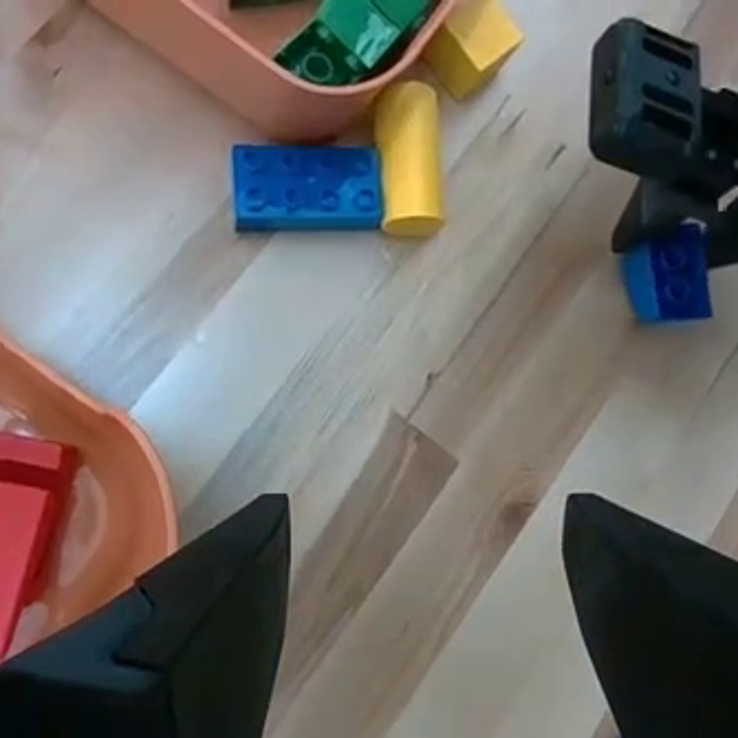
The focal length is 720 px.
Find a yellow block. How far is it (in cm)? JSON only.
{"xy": [408, 102], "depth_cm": 31.1}
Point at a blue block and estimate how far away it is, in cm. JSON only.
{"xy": [305, 186], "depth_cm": 30.5}
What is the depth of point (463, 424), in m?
0.335
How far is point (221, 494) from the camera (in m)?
0.307
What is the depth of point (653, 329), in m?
0.363
